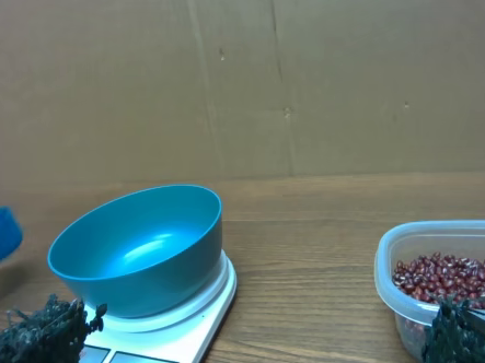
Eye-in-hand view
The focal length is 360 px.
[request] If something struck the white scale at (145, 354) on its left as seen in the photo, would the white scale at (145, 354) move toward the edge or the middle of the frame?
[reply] the middle
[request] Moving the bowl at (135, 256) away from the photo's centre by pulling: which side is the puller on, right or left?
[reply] left
